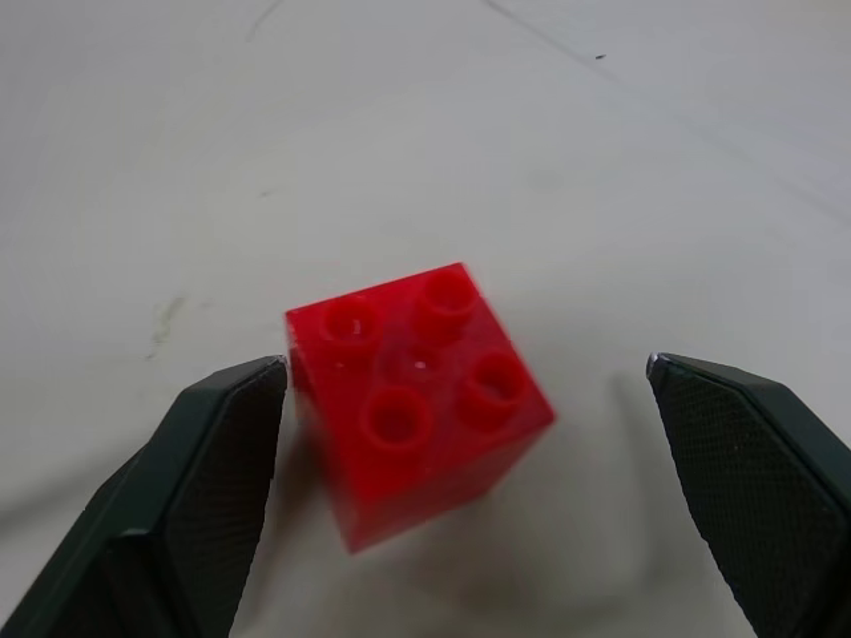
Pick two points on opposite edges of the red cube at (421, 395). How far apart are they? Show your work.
Actual span: about 4.0 cm
Edges: (384, 283), (458, 505)
Span in pixels = sqrt((458 - 384)^2 + (505 - 283)^2) = 234 px
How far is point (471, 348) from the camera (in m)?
0.085
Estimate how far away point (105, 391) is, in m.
0.102
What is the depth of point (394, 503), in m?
0.075
